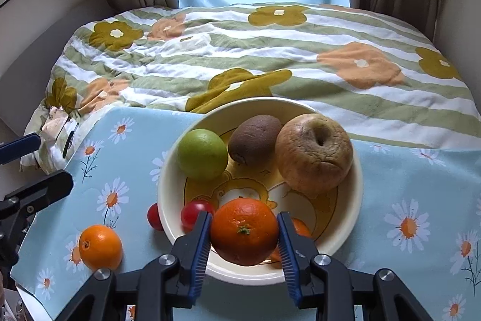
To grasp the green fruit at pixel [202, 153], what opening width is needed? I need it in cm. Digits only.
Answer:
5.1
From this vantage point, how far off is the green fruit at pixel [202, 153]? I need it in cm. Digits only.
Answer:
20.5
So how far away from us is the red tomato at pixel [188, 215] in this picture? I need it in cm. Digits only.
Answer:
19.6
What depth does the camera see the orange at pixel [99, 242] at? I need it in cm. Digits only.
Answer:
18.7
